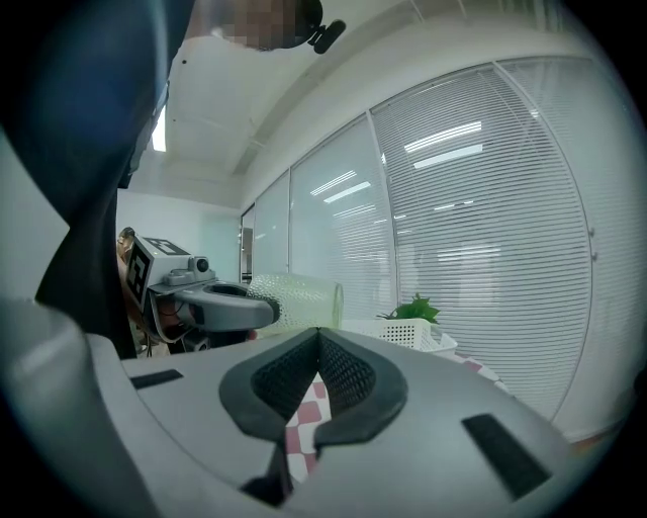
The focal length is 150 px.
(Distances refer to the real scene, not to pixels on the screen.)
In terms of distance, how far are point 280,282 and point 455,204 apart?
2.971 feet

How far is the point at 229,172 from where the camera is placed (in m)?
3.048

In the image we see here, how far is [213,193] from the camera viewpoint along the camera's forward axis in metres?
2.856

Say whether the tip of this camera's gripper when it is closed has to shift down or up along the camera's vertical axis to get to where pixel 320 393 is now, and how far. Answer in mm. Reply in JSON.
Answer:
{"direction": "down", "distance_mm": 407}

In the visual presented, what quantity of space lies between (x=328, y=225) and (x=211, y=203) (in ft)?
9.963

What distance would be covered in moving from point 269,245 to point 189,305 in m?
1.998

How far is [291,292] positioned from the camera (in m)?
0.150

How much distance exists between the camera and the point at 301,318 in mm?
143

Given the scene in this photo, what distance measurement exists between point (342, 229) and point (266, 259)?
1317 millimetres

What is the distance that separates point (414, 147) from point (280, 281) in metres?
1.117

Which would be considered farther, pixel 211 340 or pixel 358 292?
pixel 358 292

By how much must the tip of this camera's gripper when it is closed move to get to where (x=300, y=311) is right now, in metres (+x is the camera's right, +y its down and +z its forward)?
(-0.014, 0.001, 0.038)

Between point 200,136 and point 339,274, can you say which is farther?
point 200,136

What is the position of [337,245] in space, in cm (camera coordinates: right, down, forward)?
(12.1, -8.3, 119.1)

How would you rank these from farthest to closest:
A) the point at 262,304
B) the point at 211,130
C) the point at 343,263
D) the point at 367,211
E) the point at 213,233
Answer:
the point at 213,233 → the point at 211,130 → the point at 343,263 → the point at 367,211 → the point at 262,304

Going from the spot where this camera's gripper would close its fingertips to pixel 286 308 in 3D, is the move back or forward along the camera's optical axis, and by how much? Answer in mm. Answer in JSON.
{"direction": "forward", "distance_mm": 38}

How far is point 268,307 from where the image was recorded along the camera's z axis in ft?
0.439

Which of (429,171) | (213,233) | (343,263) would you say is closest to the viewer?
(429,171)

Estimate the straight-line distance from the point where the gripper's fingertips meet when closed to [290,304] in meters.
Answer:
0.046

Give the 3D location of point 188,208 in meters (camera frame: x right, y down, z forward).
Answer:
(-2.759, -0.974, 2.506)

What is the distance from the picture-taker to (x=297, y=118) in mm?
1776

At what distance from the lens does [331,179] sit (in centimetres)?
127.3

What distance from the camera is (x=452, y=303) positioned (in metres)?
0.606

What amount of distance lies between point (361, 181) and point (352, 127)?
0.598m

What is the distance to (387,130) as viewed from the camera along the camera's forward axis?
0.877 m

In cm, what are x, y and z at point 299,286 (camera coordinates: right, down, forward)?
(-2.3, 3.2, 15.5)
